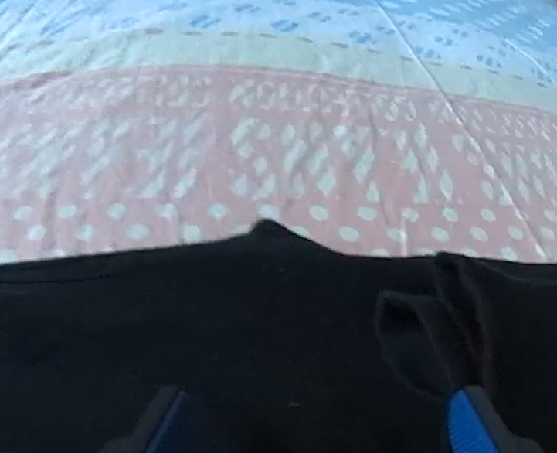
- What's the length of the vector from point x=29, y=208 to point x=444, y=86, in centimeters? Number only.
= 33.4
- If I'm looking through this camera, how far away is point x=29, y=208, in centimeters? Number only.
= 21.2
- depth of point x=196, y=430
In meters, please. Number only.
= 0.135
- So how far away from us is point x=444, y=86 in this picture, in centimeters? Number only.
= 38.1
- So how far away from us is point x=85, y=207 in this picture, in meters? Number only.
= 0.217
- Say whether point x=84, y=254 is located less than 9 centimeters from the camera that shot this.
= no
